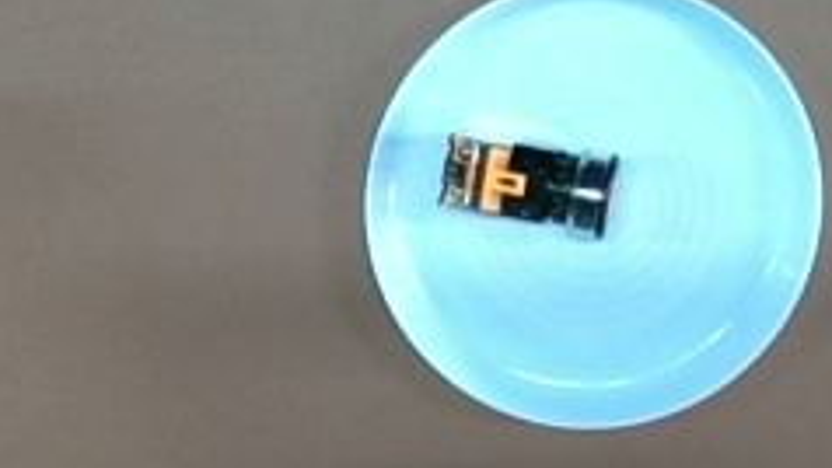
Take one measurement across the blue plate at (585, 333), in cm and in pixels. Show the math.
True span ~ 18.2 cm
Opposite edges: (368, 202), (819, 202)
Span in the image = 819 - 368 = 451 px
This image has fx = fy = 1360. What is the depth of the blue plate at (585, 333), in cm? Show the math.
Depth = focal length * true span / span in the image = 1360 * 18.2 / 451 = 54.9 cm
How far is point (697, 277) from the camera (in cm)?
56.5
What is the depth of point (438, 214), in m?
0.562
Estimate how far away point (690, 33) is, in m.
0.539
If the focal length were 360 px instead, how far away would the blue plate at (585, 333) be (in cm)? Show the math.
Depth = focal length * true span / span in the image = 360 * 18.2 / 451 = 14.5 cm
